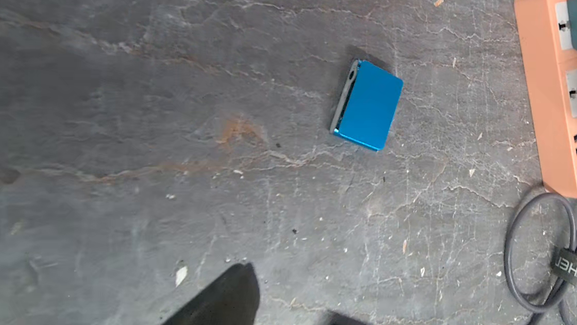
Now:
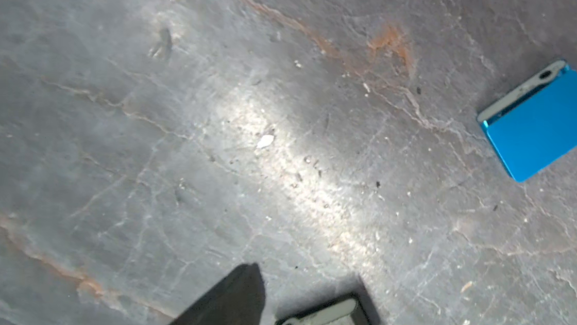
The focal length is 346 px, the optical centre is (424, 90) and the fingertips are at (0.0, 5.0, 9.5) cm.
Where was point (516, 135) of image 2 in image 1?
[360, 122]
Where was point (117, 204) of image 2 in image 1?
out of view
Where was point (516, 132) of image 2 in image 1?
[358, 120]
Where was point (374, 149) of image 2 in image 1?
[274, 209]
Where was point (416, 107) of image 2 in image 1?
[284, 157]
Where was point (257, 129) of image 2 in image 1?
[167, 272]
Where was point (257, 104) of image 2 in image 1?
[154, 253]
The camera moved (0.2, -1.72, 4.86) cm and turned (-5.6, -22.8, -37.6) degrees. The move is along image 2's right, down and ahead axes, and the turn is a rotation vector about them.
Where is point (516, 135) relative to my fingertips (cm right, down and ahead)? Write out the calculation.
Same point in image 1: (360, 122)
Lens distortion: small
Corrected for the turn = (360, 122) rotated by (5.6, 22.8, 37.6) degrees = (494, 89)
Parallax in y = 89 - 135 = -46 px
Pixels from centre = 89 - 90 = -1 px
Depth = (focal length * move down - pixels from centre * move ahead) / parallax = (346 * (-1.72) - (-1) * 4.86) / (-46) = (-595.12 - (-4.86)) / (-46) = -590.26 / (-46) = 12.8 cm
Right of the camera ≈ 3.4 cm
Down from the camera ≈ 1.5 cm
Offset = (right, down, depth) - fingertips = (3.4, 1.5, 12.8) - (0.0, 5.0, 9.5) = (3.4, -3.5, 3.3) cm
Between the fingers? no
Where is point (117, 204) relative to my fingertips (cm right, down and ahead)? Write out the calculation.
Same point in image 1: out of view, so can't triangulate
Depth by eye ≈ 12.5 cm
Right of the camera ≈ -11.1 cm
Down from the camera ≈ 3.9 cm
Offset = (right, down, depth) - fingertips = (-11.1, 3.9, 12.5) - (0.0, 5.0, 9.5) = (-11.1, -1.1, 3.0) cm
Between the fingers? no
